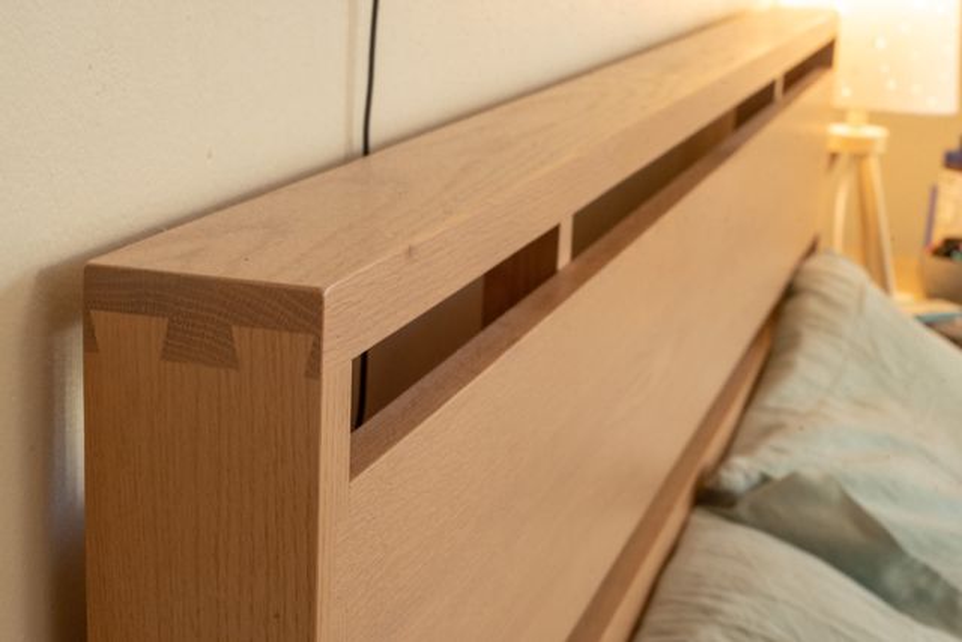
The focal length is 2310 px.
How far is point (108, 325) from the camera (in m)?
1.106
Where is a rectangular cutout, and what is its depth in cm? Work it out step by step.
Pixel: (448, 327)
Opposite edges: (352, 400), (558, 236)
Span in the image = √((558 − 352)² + (400 − 236)²) = 263 px
True span ≈ 17.2 cm
Distance = focal length × true span / span in the image = 2310 × 17.2 / 263 = 151.1 cm
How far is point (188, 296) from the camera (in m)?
1.092
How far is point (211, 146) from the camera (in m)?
1.230
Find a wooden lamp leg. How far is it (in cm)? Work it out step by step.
Pixel: (871, 194)
Opposite edges: (851, 115), (886, 292)
Span in the image = √((886 − 851)² + (292 − 115)²) = 180 px
True span ≈ 26.0 cm
Distance = focal length × true span / span in the image = 2310 × 26.0 / 180 = 333.7 cm
